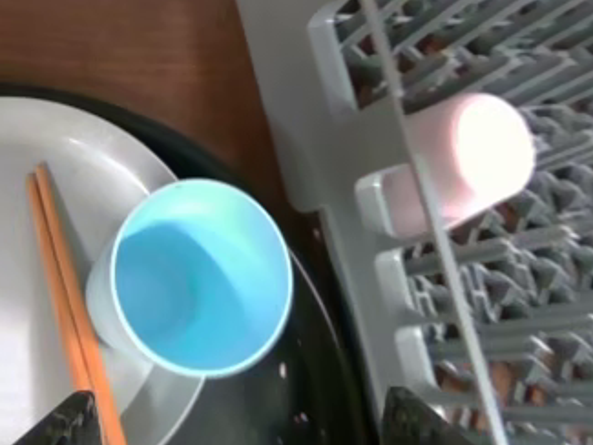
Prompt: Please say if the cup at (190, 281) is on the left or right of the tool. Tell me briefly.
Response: From the hand's current position, the cup at (190, 281) is to the left.

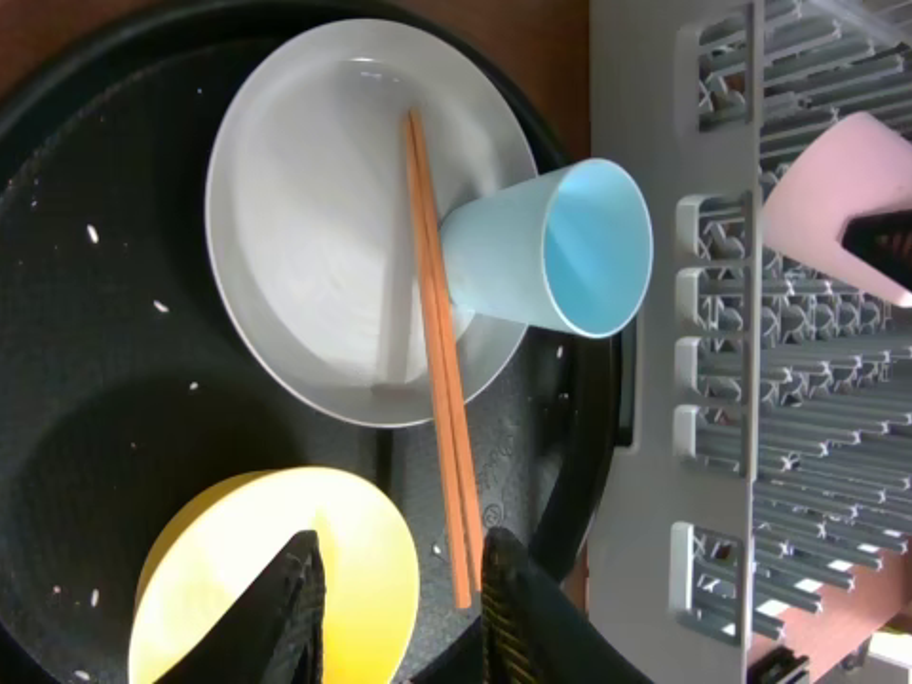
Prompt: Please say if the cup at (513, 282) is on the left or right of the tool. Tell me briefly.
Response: From the hand's current position, the cup at (513, 282) is to the right.

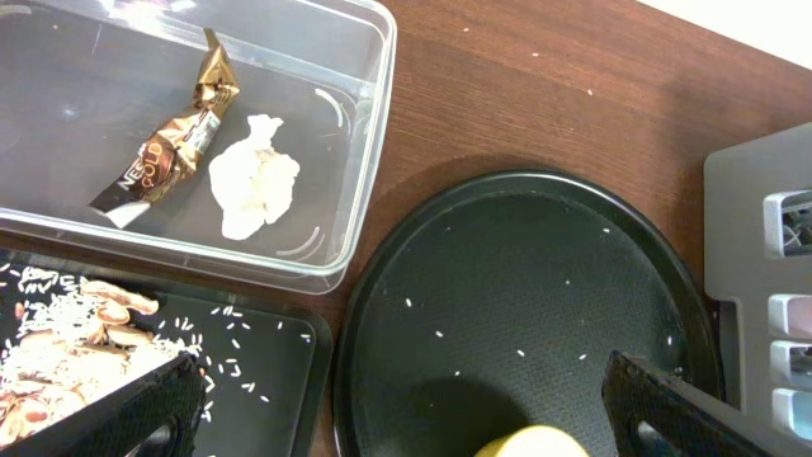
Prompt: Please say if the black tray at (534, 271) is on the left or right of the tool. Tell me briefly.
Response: From the hand's current position, the black tray at (534, 271) is to the right.

